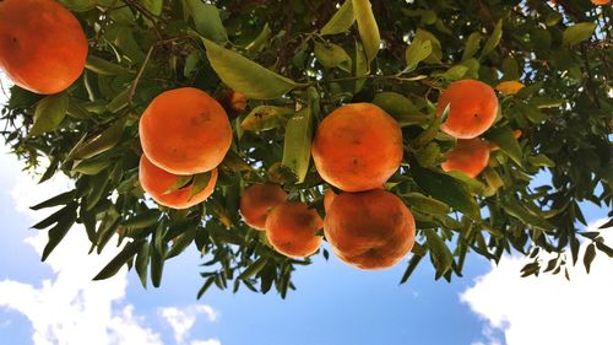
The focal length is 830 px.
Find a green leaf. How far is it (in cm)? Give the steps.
Location: (247, 74)
Endpoints: (206, 53), (285, 93)
Apparent span = √((285 - 206)² + (93 - 53)²) = 89 px
Physical span ≈ 6.3 cm
Depth = focal length × physical span / apparent span = 830 × 6.3 / 89 = 58.8 cm
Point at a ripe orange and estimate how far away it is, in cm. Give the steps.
Location: (185, 131)
Endpoints: (141, 119), (231, 143)
Apparent span = √((231 - 141)² + (143 - 119)²) = 93 px
Physical span ≈ 7.2 cm
Depth = focal length × physical span / apparent span = 830 × 7.2 / 93 = 64.3 cm
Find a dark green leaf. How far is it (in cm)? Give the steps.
Location: (119, 260)
Endpoints: (93, 279), (144, 241)
Apparent span = √((144 - 93)² + (279 - 241)²) = 64 px
Physical span ≈ 7.1 cm
Depth = focal length × physical span / apparent span = 830 × 7.1 / 64 = 92.1 cm
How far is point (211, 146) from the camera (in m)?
0.655
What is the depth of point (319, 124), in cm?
64.3
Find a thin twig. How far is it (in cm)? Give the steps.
Location: (140, 74)
Endpoints: (128, 102), (156, 43)
Apparent span = √((156 - 128)² + (102 - 43)²) = 65 px
Physical span ≈ 5.1 cm
Depth = focal length × physical span / apparent span = 830 × 5.1 / 65 = 65.1 cm
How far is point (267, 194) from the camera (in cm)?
86.9
